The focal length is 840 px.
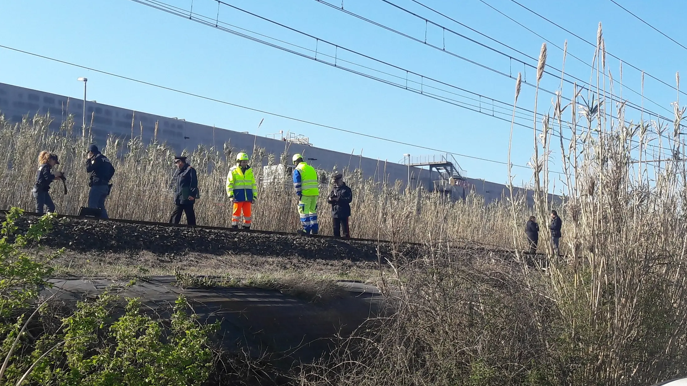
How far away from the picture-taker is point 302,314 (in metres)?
8.83

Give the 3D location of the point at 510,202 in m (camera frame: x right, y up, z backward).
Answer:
(1.73, -0.10, -8.79)

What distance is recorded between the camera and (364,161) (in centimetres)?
4719

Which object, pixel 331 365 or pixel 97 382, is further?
pixel 331 365

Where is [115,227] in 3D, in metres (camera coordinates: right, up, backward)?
(-3.15, -0.48, -11.45)

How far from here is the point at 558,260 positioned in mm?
7540

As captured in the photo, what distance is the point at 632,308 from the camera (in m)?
6.96

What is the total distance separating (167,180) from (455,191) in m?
24.0

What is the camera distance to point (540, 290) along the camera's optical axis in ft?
24.4

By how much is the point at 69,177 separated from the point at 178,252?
516 cm

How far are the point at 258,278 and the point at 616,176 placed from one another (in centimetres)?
416

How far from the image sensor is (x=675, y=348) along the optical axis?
289 inches

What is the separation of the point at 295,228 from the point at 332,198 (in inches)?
74.4

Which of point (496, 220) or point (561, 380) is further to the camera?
point (496, 220)

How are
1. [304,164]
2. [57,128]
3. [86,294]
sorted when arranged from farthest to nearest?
[57,128] → [304,164] → [86,294]

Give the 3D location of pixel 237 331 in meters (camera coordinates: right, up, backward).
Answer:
(-1.01, -1.32, -7.91)

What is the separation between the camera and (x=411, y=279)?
7595 mm

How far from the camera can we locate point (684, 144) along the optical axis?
825 cm

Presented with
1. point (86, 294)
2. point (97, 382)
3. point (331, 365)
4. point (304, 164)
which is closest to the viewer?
point (97, 382)

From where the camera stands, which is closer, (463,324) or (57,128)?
(463,324)

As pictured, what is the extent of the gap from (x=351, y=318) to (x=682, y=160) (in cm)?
368

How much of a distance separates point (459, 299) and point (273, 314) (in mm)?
2110

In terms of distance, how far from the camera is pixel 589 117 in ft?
25.0
